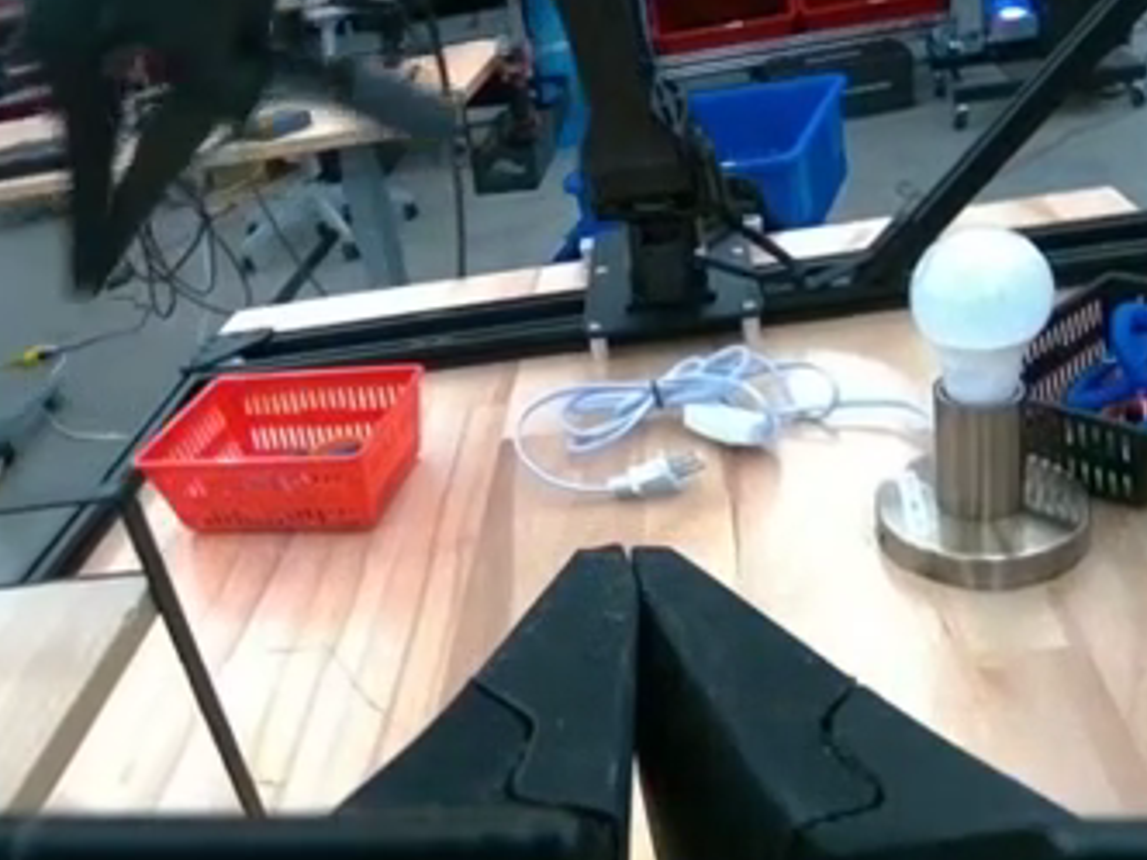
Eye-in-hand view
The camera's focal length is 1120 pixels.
Measure longest side of the white bulb at pixel (986, 274). I need it in metres. Round it. Answer: 0.08 m
What's the grasp width for the white bulb at pixel (986, 274) in metres? Round it. Answer: 0.05 m
In this picture, how far from the camera is the black basket at pixel (1124, 457) in metres? Round it. Answer: 0.53 m
depth from camera for the white bulb at pixel (986, 274)
I need it in metres. Round it. Answer: 0.47 m
